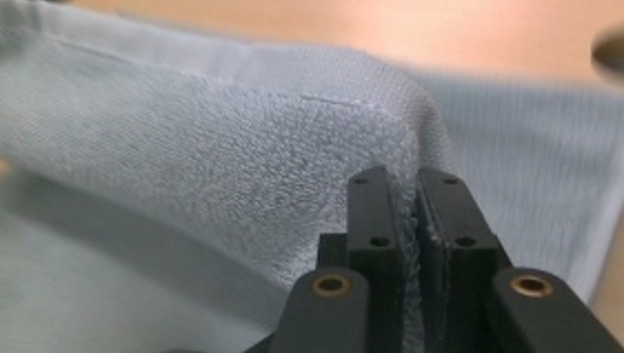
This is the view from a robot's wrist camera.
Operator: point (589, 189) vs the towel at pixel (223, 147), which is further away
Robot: point (589, 189)
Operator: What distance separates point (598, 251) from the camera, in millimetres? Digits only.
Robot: 175
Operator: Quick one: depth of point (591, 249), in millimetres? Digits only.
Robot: 176
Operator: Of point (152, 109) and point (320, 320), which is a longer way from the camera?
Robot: point (152, 109)
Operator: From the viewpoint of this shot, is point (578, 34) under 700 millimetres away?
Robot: yes
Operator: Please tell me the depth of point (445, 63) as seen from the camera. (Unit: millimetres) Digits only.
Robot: 290
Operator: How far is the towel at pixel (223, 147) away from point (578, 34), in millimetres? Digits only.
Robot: 240
